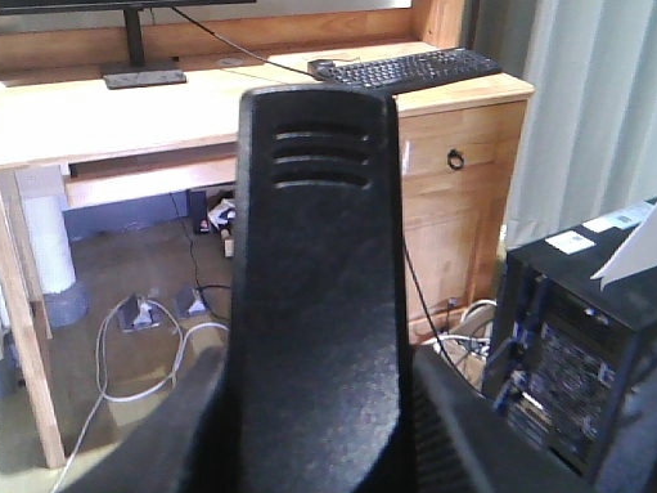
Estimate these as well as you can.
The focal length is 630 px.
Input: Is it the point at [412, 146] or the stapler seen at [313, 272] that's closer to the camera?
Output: The stapler seen at [313, 272]
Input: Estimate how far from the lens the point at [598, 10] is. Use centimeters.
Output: 168.5 cm
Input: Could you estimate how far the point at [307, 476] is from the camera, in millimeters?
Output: 97 mm
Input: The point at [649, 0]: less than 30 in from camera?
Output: No
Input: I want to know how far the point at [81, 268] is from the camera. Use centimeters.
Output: 203.8 cm
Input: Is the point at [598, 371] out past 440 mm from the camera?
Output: Yes
